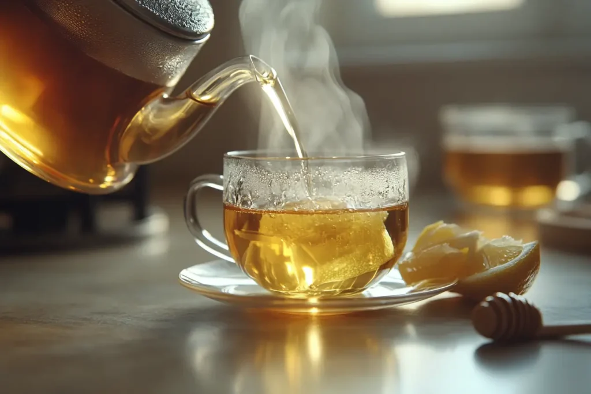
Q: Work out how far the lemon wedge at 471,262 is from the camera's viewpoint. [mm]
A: It's about 644 millimetres away.
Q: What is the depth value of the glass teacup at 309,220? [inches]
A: The glass teacup at 309,220 sits about 23.7 inches away.
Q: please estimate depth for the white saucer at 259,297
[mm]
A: Around 582 millimetres.
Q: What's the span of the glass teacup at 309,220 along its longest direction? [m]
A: Approximately 0.113 metres.
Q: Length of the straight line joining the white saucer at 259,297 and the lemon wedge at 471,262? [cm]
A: Straight line: 12.8 centimetres.
